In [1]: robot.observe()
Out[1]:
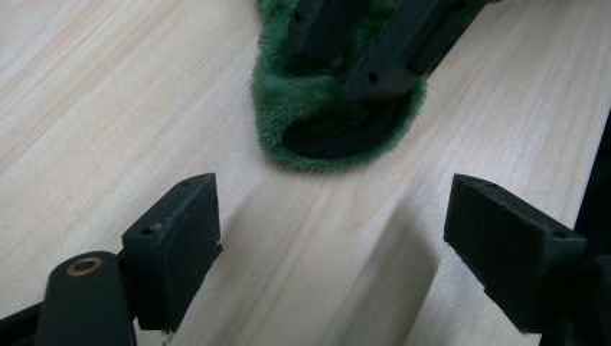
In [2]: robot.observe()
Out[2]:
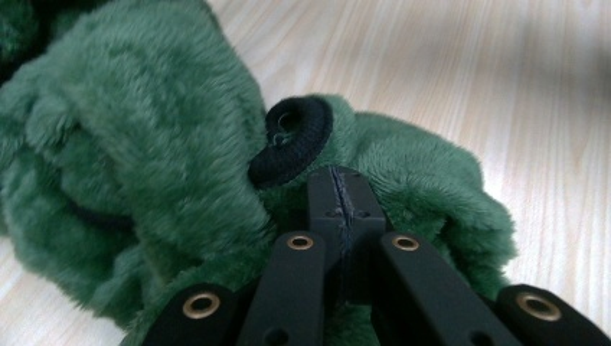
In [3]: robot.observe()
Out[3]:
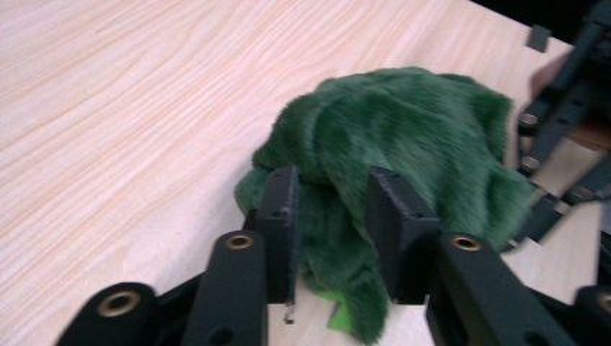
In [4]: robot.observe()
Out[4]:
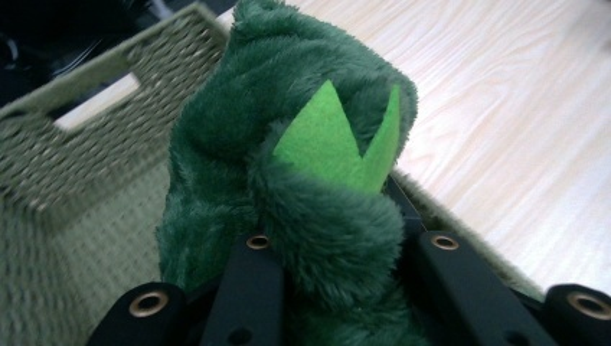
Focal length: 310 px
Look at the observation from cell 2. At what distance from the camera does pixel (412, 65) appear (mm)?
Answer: It's about 193 millimeters away.
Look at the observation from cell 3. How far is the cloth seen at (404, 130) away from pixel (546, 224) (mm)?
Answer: Close to 106 millimeters.
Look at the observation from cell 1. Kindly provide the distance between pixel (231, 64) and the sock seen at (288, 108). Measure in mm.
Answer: About 42 millimeters.
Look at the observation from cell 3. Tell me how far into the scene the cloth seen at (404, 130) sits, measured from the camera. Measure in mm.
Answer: Around 139 millimeters.
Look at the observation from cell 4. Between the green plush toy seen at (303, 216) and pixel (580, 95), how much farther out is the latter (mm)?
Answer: Pixel (580, 95) is 266 millimeters farther back.
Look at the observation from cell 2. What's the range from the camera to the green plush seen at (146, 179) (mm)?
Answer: It's about 88 millimeters away.
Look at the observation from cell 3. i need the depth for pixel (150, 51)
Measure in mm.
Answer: The camera is 264 millimeters from pixel (150, 51).
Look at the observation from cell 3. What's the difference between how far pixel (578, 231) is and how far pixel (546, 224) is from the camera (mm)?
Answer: About 55 millimeters.
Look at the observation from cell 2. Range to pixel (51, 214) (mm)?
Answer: I'd say 102 millimeters.
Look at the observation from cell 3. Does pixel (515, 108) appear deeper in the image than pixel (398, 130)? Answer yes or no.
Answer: yes
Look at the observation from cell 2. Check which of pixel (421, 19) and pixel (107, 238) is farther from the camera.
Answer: Pixel (421, 19) is further.
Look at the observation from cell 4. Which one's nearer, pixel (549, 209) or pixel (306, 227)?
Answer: It looks like pixel (306, 227) is nearer.
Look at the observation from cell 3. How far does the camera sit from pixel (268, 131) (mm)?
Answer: Pixel (268, 131) sits about 235 millimeters away.
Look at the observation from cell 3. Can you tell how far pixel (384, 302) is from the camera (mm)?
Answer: It's roughly 168 millimeters from the lens.
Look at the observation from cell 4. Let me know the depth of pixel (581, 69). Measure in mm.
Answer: About 352 millimeters from the camera.
